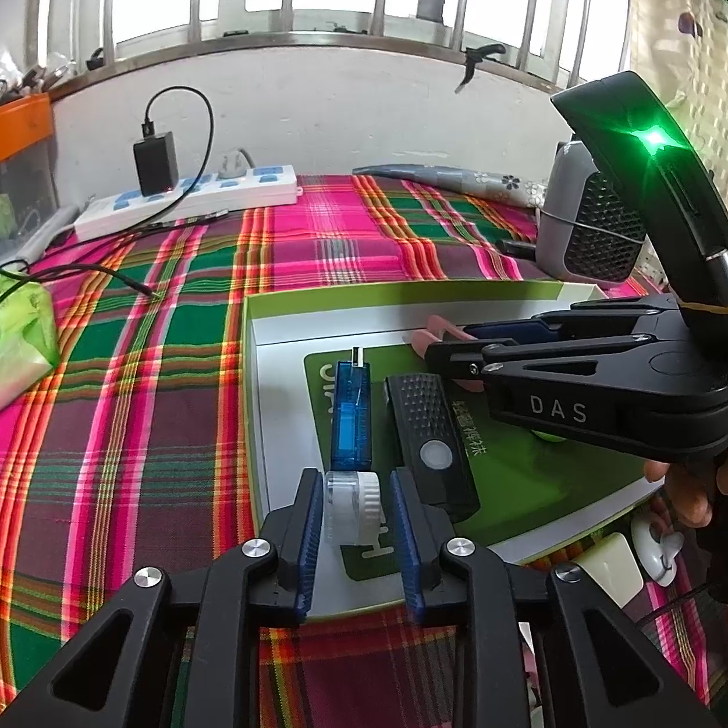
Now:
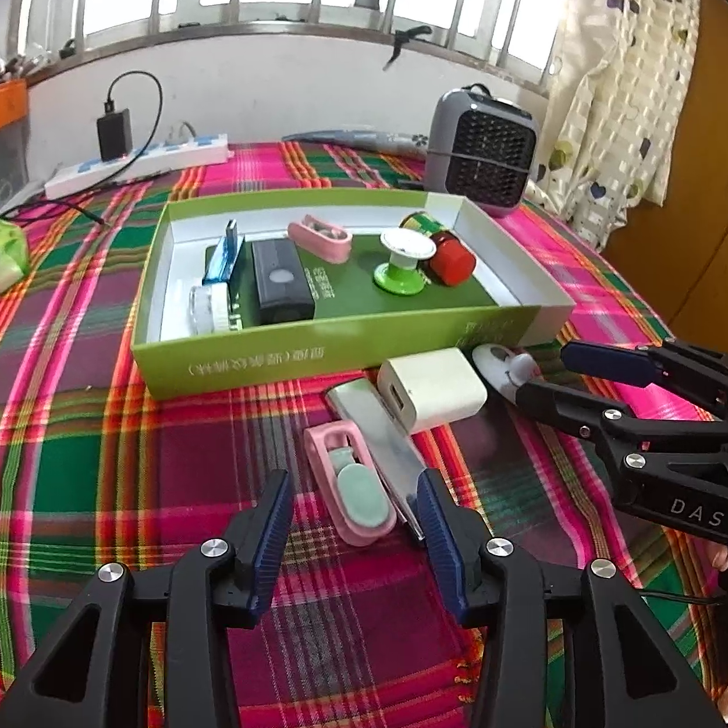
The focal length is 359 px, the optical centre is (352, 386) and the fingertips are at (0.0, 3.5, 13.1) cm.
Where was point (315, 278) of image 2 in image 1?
[457, 422]
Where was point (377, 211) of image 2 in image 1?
[506, 307]
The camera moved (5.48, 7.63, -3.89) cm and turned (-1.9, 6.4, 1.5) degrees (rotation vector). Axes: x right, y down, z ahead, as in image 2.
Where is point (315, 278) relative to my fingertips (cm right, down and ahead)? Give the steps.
Same point in image 1: (457, 422)
Lens distortion: small
Corrected for the turn = (457, 422) rotated by (1.9, -6.4, -1.5) degrees = (415, 407)
Parallax in y = 407 - 278 = 129 px
Pixels from centre = 407 - 386 = 21 px
Depth = (focal length * move down - pixels from centre * move ahead) / parallax = (359 * 7.63 - 21 * (-3.89)) / 129 = (2739.17 - (-81.69)) / 129 = 2820.86 / 129 = 21.9 cm
Right of the camera ~ -2.4 cm
Down from the camera ~ -6.8 cm
Offset = (right, down, depth) - fingertips = (-2.4, -6.8, 21.9) - (0.0, 3.5, 13.1) = (-2.4, -10.3, 8.8) cm
Is that point where the fingertips would close? no
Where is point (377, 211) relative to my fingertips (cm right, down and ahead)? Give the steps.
Same point in image 1: (506, 307)
Lens distortion: too large to triangulate
Depth by eye ~ 25.6 cm
Right of the camera ~ 2.0 cm
Down from the camera ~ -13.6 cm
Offset = (right, down, depth) - fingertips = (2.0, -13.6, 25.6) - (0.0, 3.5, 13.1) = (2.0, -17.1, 12.5) cm
Is that point where the fingertips would close? no
